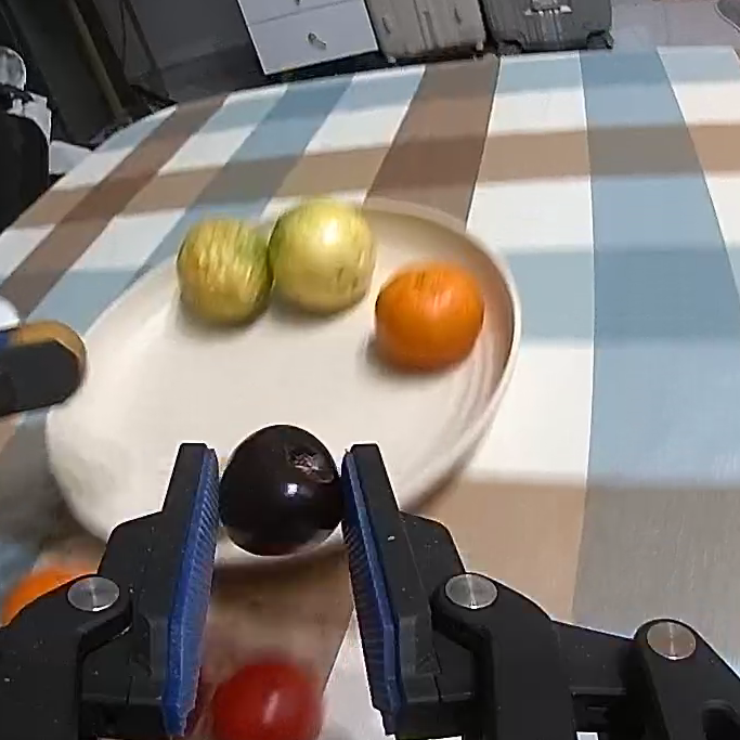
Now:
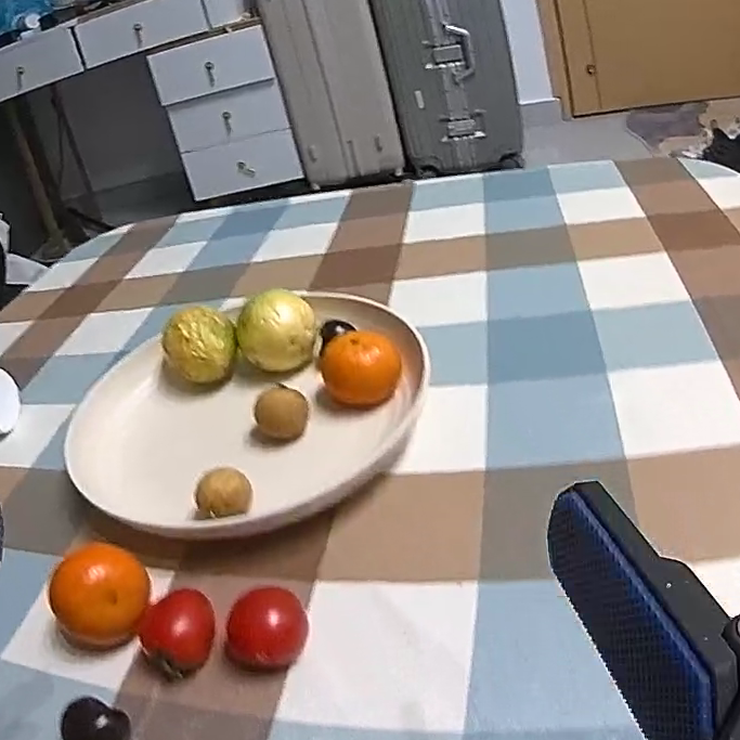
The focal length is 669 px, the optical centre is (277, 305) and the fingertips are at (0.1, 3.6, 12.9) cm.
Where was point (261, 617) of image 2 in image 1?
[255, 706]
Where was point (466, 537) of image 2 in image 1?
[559, 585]
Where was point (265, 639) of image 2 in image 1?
[260, 737]
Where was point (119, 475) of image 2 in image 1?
[118, 445]
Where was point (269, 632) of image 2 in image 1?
[264, 727]
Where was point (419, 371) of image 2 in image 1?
[507, 320]
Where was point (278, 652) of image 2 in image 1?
out of view
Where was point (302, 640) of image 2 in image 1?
[312, 739]
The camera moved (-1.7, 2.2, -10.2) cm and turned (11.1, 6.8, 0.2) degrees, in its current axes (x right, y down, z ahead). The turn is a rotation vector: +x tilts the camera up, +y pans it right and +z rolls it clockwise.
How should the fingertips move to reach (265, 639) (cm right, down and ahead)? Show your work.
Same point in image 1: (260, 737)
Lens distortion: too large to triangulate
Depth ≈ 23.3 cm
Right of the camera ≈ -0.4 cm
Down from the camera ≈ 12.8 cm
Offset = (right, down, depth) − fingertips = (-0.4, 12.8, 23.3) − (0.1, 3.6, 12.9) = (-0.5, 9.2, 10.4) cm
Between the fingers? no
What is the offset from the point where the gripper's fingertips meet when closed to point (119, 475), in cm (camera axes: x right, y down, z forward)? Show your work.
Same point in image 1: (118, 445)
Lens distortion: small
Without the rotation = (118, 445) rotated by (-11.1, -6.8, -0.2) degrees = (18, 597)
Shift in y = 597 − 475 = 122 px
Pixels from centre = 597 − 305 = 292 px
Depth = (focal length × move down − pixels from centre × move ahead) / shift = (669 × 2.2 − 292 × (-10.2)) / 122 = (1471.8 − (-2978.4)) / 122 = 4450.2 / 122 = 36.5 cm
Right of the camera ≈ -9.0 cm
Down from the camera ≈ 9.6 cm
Offset = (right, down, depth) − fingertips = (-9.0, 9.6, 36.5) − (0.1, 3.6, 12.9) = (-9.1, 6.0, 23.6) cm
Between the fingers? no
